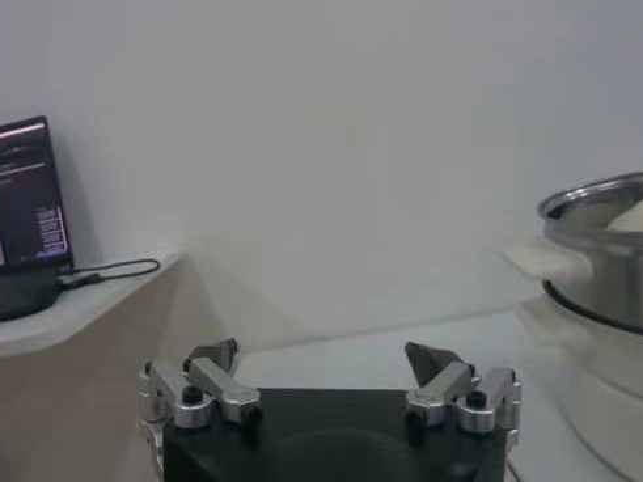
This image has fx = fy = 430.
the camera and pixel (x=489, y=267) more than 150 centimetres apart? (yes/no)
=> No.
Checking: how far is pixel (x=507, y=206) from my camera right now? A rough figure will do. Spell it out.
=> Sixty-six centimetres.
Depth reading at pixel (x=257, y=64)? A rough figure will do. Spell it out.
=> Sixty-five centimetres.
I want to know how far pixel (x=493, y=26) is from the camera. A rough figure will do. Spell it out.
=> Sixty-three centimetres.
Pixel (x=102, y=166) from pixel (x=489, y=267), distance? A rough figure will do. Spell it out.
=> Sixty-four centimetres.
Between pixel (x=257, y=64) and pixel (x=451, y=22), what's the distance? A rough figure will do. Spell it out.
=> Twenty-nine centimetres.
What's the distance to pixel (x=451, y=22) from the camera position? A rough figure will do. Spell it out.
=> Sixty-three centimetres.
